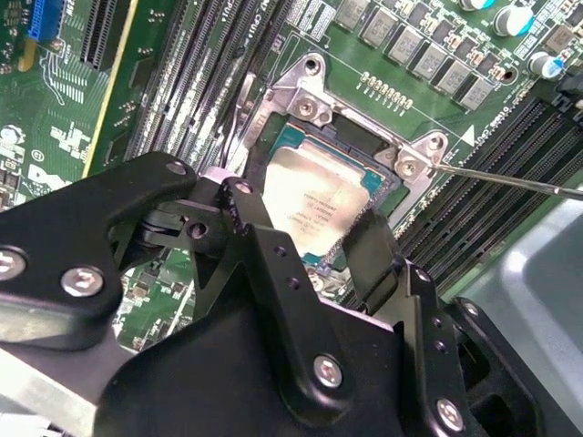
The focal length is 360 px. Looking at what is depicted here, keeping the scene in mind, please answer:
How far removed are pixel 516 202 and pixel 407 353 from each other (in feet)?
0.342

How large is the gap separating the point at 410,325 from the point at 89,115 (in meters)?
0.139

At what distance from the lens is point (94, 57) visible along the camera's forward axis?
0.396 ft

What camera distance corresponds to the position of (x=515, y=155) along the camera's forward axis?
0.457ft

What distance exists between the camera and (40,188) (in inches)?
6.31

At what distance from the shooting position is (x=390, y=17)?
0.114 metres

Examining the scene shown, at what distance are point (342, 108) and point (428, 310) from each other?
7.5 cm

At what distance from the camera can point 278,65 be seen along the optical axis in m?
0.129

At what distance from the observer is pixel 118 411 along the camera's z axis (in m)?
0.051

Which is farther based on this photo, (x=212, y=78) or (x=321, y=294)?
(x=321, y=294)

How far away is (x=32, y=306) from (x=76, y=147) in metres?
0.116

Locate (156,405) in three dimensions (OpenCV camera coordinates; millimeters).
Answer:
(-20, 28, 53)

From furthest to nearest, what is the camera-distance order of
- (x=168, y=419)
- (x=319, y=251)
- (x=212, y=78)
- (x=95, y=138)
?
(x=319, y=251) → (x=212, y=78) → (x=95, y=138) → (x=168, y=419)

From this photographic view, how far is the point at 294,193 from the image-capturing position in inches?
5.79

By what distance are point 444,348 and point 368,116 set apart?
0.286 feet

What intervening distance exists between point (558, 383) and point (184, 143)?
6.42 inches

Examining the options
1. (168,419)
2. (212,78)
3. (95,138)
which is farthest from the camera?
(212,78)

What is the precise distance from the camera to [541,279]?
150 millimetres

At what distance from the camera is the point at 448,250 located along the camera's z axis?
0.166m

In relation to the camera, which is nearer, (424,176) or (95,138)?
(95,138)

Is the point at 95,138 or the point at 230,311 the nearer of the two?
the point at 230,311

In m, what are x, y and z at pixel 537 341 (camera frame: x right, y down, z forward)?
(0.096, 0.048, 0.137)

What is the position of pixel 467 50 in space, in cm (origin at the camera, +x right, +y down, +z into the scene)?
(6.1, -5.8, 12.3)
